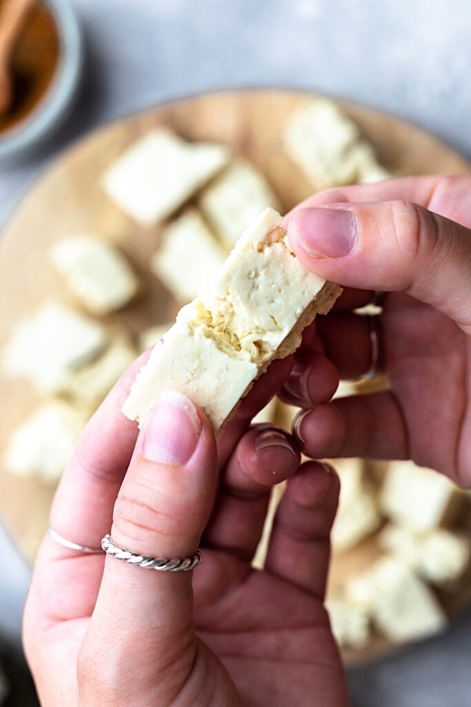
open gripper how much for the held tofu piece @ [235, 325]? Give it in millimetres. 20
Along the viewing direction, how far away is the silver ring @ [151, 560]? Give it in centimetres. 21.5
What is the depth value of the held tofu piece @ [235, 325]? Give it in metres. 0.226
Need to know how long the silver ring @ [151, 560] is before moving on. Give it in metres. 0.020
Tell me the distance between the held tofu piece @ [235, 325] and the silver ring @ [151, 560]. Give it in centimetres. 5.2
